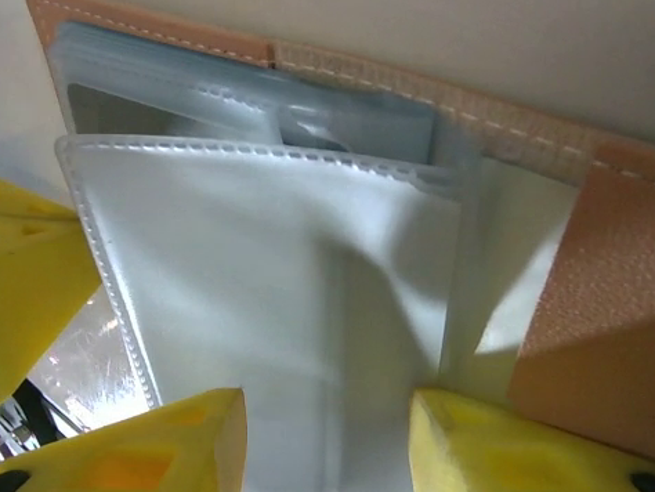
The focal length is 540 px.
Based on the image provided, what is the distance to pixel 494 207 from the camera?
0.07m

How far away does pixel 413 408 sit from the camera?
0.297 ft

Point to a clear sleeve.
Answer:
(270, 292)

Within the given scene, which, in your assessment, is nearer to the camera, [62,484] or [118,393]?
[62,484]

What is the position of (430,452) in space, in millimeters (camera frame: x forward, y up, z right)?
(80, -30, 15)

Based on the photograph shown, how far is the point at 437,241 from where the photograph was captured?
0.07 m

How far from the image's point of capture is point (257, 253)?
0.09 metres

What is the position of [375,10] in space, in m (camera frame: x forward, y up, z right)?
(0.065, 0.029, 0.006)

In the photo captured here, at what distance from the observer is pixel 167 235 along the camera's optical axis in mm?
93

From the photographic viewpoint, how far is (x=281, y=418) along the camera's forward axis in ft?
0.35

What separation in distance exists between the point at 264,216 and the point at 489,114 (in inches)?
1.37

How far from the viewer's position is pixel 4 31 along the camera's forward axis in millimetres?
122

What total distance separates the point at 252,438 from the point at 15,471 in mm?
57

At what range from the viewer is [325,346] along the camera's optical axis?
90 millimetres

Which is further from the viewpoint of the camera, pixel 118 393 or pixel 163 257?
pixel 118 393

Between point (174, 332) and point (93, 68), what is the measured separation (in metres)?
0.05

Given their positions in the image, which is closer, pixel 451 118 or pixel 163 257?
pixel 451 118

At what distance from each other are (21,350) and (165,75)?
7.4cm
